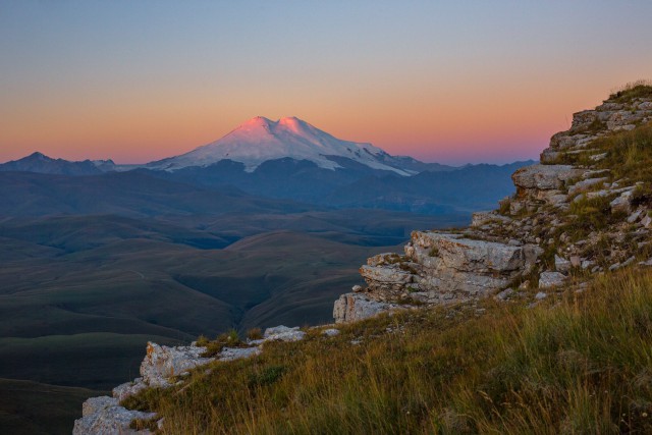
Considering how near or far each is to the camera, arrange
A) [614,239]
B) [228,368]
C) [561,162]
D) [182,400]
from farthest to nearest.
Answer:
1. [561,162]
2. [614,239]
3. [228,368]
4. [182,400]

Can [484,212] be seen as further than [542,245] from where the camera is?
Yes

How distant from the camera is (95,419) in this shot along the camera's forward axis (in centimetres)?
1106

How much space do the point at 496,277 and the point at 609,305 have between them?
12.4 meters

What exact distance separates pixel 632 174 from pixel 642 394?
17535mm

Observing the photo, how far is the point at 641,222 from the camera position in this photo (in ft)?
49.2

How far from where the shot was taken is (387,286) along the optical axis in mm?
22906

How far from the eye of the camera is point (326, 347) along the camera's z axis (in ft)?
42.1

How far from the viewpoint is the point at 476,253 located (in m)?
19.8

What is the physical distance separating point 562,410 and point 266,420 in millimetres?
3353

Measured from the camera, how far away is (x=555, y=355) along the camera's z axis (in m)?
5.42

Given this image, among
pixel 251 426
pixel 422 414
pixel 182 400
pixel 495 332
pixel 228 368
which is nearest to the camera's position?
pixel 422 414

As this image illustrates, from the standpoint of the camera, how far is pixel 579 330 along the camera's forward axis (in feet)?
19.4

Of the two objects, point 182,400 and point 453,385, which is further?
point 182,400

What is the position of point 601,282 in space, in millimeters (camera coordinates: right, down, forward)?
(6578, 1556, 10242)

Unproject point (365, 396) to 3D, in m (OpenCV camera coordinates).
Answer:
(0.50, 2.28, 5.45)

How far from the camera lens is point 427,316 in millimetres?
15070

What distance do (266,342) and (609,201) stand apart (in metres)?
14.3

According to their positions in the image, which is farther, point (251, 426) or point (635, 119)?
point (635, 119)

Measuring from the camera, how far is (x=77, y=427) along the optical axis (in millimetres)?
11719

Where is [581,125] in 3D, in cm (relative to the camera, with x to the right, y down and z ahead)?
(1688, -606, 2838)

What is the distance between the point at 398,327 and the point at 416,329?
1202 millimetres

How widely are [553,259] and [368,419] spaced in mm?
14800
